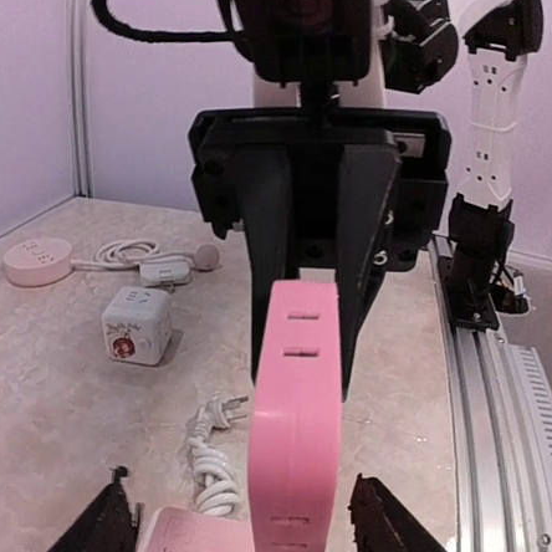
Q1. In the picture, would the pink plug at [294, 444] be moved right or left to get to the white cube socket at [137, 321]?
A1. Left.

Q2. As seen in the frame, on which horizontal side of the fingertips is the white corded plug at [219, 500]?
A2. Left.

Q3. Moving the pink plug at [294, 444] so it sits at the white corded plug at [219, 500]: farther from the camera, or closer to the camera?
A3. Farther.

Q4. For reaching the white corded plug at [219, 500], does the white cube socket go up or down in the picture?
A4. Down.

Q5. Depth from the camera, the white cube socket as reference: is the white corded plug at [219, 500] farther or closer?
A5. Closer.

